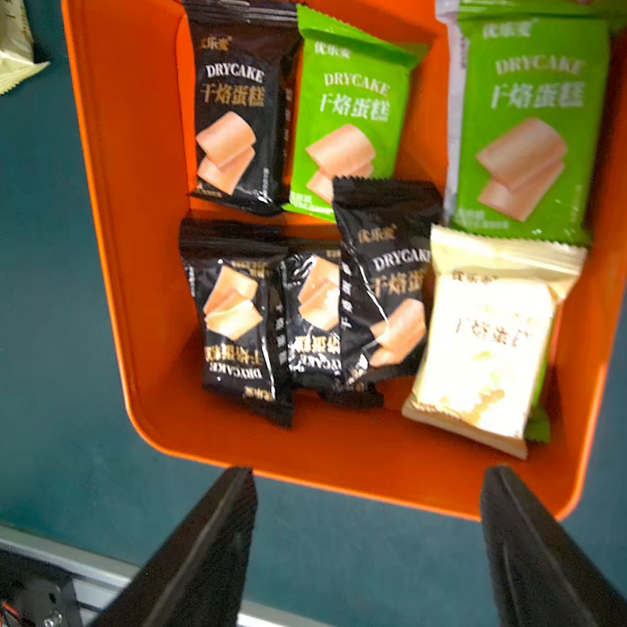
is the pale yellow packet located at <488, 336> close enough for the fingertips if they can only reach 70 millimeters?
No.
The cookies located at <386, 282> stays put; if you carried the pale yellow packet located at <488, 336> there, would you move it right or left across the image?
Left.
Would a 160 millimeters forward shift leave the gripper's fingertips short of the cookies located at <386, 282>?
No.
